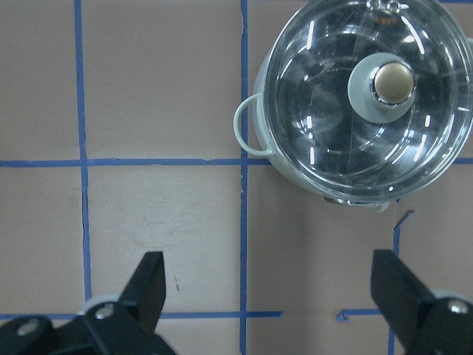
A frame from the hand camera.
Determine whether the round knob at (393, 78) is narrower than 80 millimetres. Write 1 for yes and 0 for no. 1
Depth reading at the round knob at (393, 78)? The distance from the camera to the round knob at (393, 78) is 322 millimetres.
